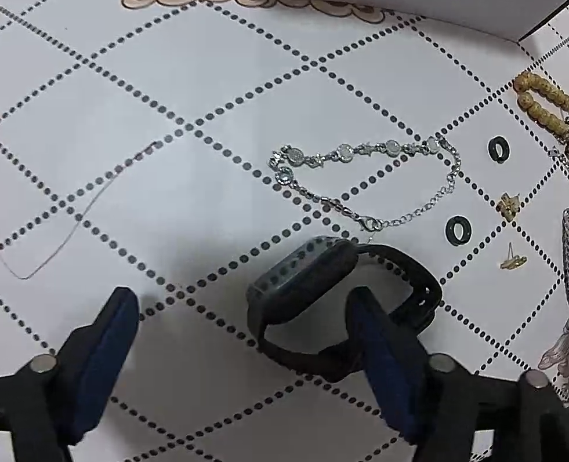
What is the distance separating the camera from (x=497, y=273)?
6.15 inches

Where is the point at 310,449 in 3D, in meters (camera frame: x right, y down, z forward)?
(0.014, 0.098, 0.138)

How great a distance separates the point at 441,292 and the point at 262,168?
0.09m

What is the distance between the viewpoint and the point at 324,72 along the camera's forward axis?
147mm

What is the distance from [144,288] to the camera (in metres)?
0.13

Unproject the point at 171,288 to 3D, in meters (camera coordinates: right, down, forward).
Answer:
(-0.043, 0.023, 0.132)

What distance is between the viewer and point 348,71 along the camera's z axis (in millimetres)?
149

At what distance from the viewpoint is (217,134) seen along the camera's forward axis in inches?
5.43

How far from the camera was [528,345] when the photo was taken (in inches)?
6.27

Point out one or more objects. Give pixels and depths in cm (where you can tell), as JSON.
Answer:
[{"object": "black smartwatch", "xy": [330, 302]}, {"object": "thin silver bracelet", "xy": [371, 180]}, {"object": "patterned table", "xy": [98, 105], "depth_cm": 13.0}]

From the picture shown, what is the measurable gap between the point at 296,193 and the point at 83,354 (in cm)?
9.9

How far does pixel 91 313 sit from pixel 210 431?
70 mm

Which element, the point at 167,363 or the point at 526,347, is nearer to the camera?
the point at 167,363

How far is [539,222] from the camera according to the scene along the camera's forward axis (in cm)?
16.3

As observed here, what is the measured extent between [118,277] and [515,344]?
19.9 centimetres

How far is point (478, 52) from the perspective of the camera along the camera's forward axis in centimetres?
16.3

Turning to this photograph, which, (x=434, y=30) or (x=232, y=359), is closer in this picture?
(x=232, y=359)
